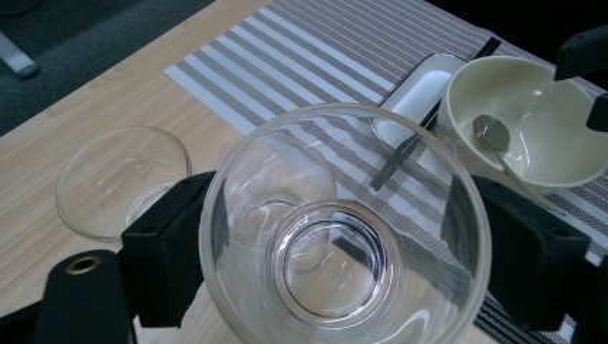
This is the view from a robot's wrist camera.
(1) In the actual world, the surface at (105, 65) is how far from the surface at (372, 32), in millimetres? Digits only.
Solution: 1165
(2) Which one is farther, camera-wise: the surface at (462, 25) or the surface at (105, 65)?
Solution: surface at (105, 65)
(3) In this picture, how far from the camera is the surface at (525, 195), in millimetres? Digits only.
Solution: 228
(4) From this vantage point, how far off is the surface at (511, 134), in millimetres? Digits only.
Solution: 289
